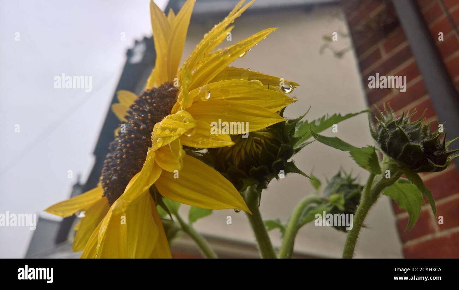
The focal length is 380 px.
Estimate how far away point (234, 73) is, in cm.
24.0
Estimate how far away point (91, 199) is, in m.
0.300
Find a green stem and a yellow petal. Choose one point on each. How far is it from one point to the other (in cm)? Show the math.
Green stem: pixel (366, 207), depth: about 24.6 cm
Yellow petal: pixel (244, 94), depth: about 21.1 cm
Offset in the image plane: about 10.4 cm
Depth offset = 24.6 - 21.1 = 3.5 cm
Straight-line distance = sqrt(offset in the image plane^2 + depth offset^2) = sqrt(10.4^2 + 3.5^2) = 11.0 cm
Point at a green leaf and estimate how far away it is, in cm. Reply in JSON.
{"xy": [320, 125], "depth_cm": 23.6}
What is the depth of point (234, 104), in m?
0.209
